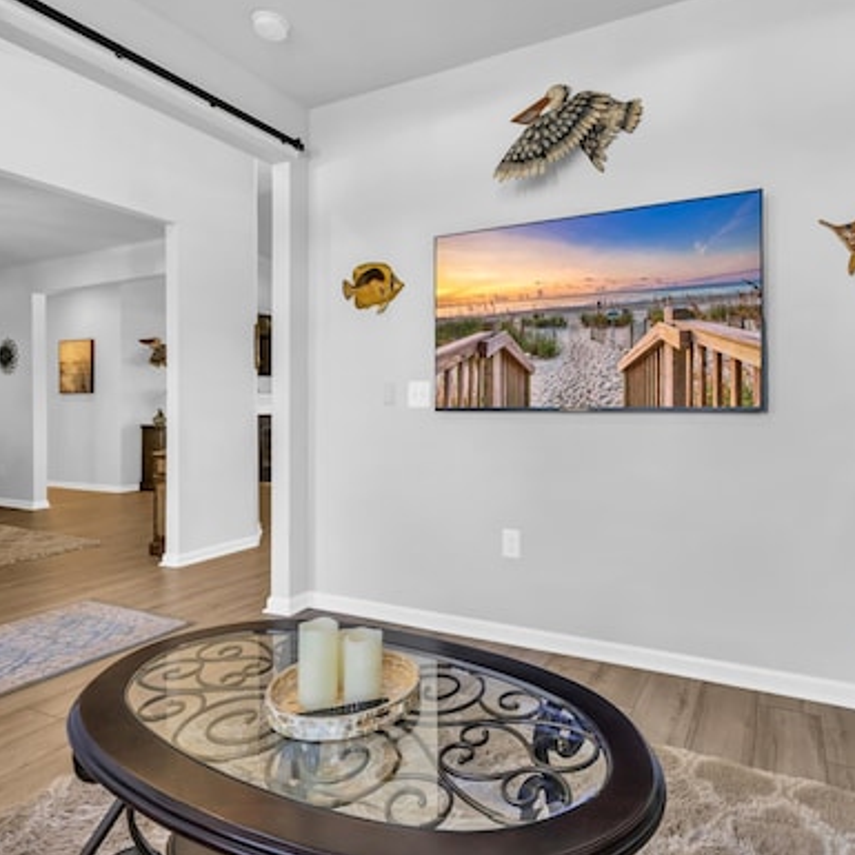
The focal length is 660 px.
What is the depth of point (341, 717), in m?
1.241
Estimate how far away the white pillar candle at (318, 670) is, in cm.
126.8
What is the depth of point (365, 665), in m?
1.285
